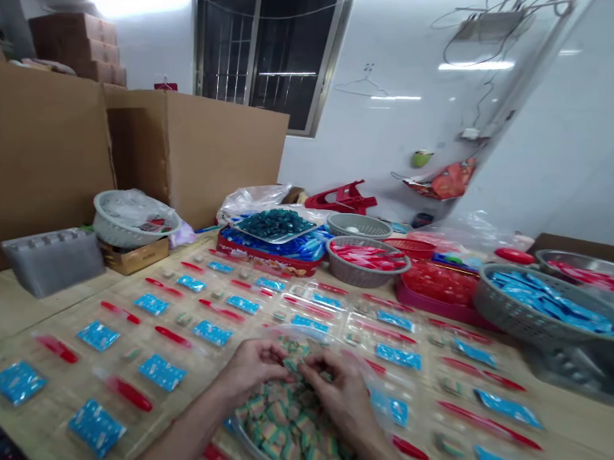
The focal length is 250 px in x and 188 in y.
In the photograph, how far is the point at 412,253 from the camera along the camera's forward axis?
99.5 centimetres

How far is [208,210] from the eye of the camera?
2.941ft

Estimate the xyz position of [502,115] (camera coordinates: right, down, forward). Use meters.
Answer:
(1.133, -0.920, 1.687)

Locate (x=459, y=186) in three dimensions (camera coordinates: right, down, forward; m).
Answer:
(0.989, -0.400, 1.895)

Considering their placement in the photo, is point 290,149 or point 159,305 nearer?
point 159,305

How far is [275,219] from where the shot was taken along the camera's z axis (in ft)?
2.623

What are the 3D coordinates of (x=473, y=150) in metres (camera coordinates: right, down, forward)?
(1.121, -0.746, 1.952)

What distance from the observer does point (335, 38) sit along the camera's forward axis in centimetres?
158.7

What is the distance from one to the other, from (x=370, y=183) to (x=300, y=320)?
1920 mm

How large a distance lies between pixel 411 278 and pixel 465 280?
6.01 inches

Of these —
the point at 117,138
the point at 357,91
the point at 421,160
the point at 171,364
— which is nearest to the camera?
the point at 171,364

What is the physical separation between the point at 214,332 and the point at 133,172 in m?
0.693

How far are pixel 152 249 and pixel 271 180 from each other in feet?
2.425

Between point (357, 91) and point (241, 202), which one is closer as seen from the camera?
point (241, 202)

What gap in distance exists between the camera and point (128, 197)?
51.7 cm

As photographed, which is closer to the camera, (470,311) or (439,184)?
(470,311)

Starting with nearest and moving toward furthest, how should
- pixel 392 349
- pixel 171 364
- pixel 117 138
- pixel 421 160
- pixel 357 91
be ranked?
pixel 171 364, pixel 392 349, pixel 117 138, pixel 357 91, pixel 421 160

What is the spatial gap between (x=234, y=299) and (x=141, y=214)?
0.374m

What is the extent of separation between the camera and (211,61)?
1923 mm

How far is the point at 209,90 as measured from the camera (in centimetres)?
205.2

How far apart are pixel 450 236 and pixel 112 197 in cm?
119.5

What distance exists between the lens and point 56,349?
36.5 centimetres

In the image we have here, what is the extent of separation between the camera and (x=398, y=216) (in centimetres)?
237.6
